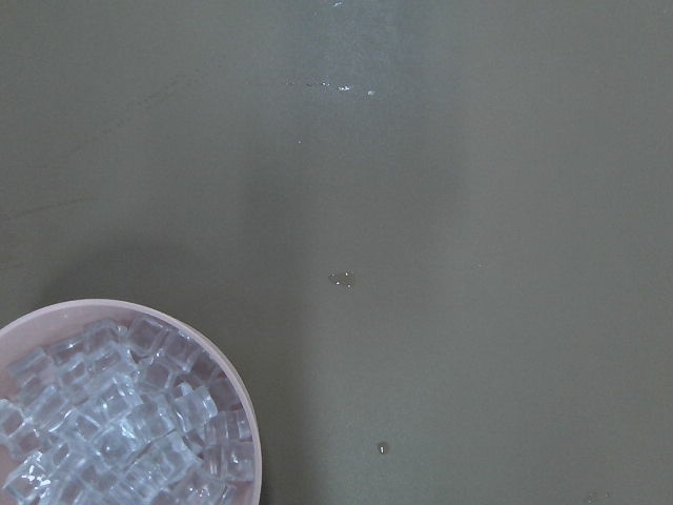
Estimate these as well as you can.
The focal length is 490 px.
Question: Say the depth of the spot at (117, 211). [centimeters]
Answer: The range from the camera to the spot at (117, 211) is 39.2 cm.

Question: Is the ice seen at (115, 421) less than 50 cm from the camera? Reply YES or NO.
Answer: YES

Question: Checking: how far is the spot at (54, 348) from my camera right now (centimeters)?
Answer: The spot at (54, 348) is at a depth of 33.1 cm.

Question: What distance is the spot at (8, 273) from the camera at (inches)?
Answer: The z-distance from the camera to the spot at (8, 273) is 15.4 in.

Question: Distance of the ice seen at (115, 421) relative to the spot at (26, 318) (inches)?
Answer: Going straight from the spot at (26, 318) to the ice seen at (115, 421) covers 3.4 in.

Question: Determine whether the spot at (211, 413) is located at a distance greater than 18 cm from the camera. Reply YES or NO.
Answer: YES

